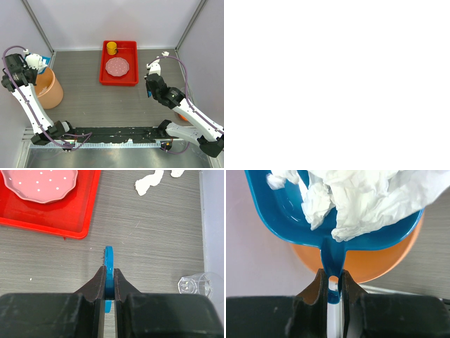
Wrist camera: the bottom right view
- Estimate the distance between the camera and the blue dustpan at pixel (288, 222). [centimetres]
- Depth: 11.6 centimeters.
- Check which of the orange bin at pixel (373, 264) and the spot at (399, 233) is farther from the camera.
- The orange bin at pixel (373, 264), I'd say.
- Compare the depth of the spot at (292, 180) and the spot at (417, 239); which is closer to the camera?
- The spot at (292, 180), it seems.
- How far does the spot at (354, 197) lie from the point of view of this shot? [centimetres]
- Depth: 8.7 centimeters.
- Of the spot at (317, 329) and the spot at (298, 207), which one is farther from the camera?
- That's the spot at (298, 207).
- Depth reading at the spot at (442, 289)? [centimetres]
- Maybe 39.5 centimeters.
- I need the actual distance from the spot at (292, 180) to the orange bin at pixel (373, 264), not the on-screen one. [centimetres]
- Somewhere around 18.6 centimeters.
